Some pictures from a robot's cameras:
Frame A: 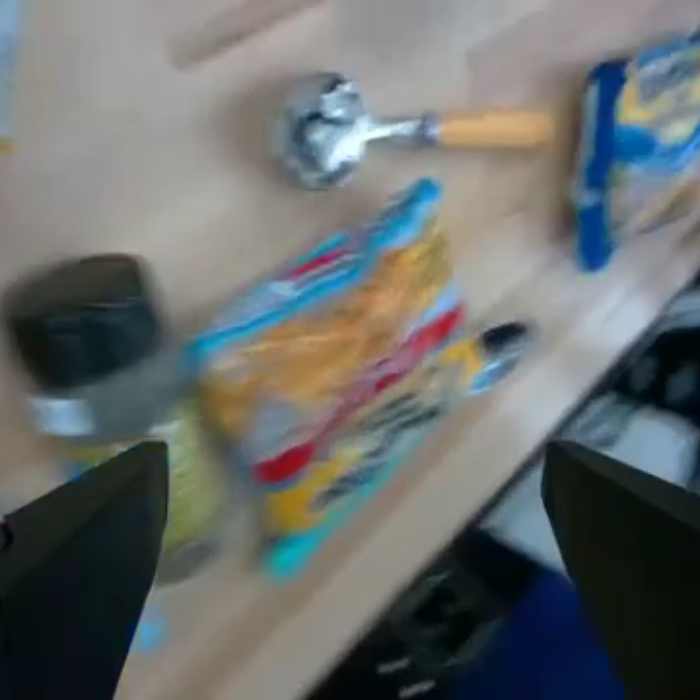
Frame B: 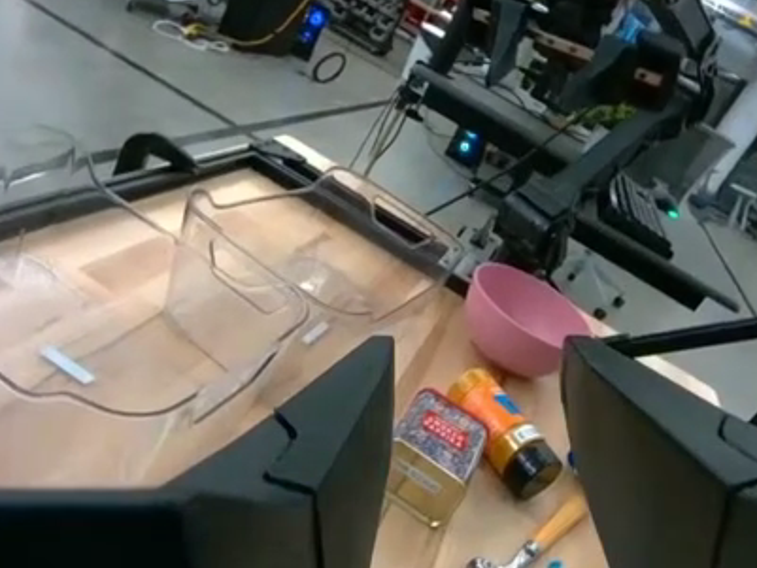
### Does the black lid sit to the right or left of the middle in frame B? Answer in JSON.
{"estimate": "right"}

